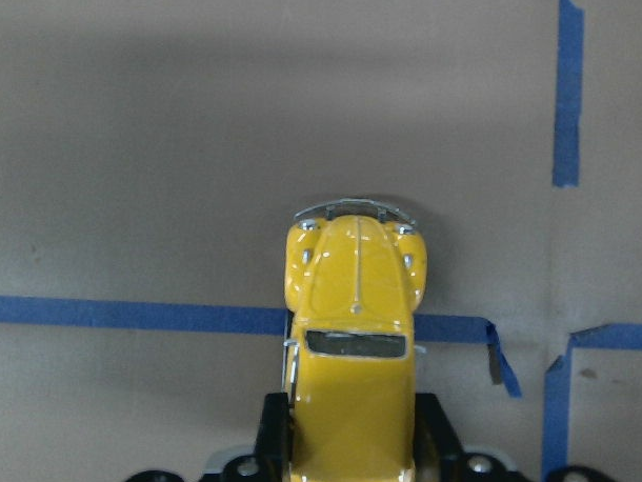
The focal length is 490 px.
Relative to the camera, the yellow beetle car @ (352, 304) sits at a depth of 0.147 meters.
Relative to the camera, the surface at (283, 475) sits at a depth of 0.122 meters.
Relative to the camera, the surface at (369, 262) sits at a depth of 0.153 meters.
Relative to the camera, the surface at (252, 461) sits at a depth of 0.114 meters.
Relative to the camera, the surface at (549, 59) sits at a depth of 0.191 meters.
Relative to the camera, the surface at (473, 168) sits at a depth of 0.190 meters.
